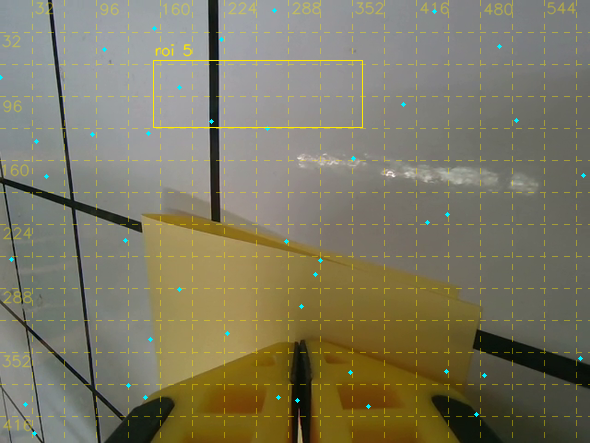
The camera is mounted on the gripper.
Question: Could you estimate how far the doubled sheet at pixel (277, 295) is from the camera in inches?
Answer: about 3.7 inches

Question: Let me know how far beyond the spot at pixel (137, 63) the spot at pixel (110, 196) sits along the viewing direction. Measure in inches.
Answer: about 1.1 inches

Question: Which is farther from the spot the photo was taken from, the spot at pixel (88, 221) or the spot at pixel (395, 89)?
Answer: the spot at pixel (88, 221)

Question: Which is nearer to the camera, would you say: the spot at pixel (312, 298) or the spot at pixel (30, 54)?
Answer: the spot at pixel (312, 298)

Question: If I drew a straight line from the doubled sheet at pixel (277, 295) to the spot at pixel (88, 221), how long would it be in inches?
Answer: about 4.3 inches

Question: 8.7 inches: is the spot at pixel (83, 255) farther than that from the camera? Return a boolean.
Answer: false

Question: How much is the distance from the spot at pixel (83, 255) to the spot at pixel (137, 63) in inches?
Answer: about 3.8 inches

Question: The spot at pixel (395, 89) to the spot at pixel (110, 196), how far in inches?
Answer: about 4.7 inches

